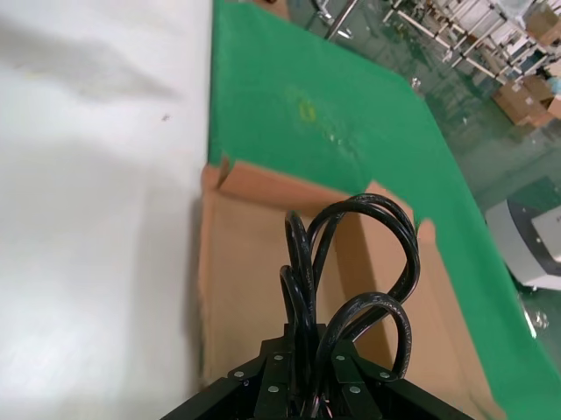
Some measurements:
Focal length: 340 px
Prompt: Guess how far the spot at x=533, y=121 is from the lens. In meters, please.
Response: The spot at x=533, y=121 appears at a camera distance of 4.239 m.

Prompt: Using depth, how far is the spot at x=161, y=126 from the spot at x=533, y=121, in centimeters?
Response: Taking depth into account, the spot at x=161, y=126 and the spot at x=533, y=121 are 513.3 cm apart.

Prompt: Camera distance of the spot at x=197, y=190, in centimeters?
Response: The spot at x=197, y=190 has a depth from the camera of 40.6 cm.

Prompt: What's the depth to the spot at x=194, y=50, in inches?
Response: Looking through the camera, the spot at x=194, y=50 is about 21.6 in away.

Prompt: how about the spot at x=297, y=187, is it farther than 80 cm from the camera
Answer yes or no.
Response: No

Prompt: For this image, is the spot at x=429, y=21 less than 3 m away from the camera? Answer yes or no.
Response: No

